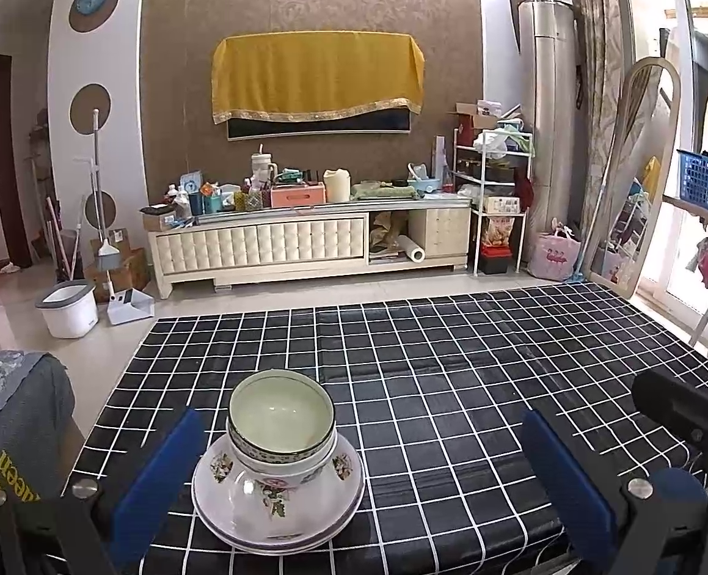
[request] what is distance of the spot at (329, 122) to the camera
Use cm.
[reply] Maybe 193.4cm.
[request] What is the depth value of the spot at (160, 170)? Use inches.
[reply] Around 76.2in.
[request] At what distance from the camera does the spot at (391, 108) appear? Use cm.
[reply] 195.2cm from the camera.
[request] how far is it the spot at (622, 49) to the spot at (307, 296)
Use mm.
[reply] Approximately 2370mm.
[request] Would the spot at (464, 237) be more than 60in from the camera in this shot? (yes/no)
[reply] yes
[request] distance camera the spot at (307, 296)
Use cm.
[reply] 185.7cm from the camera.
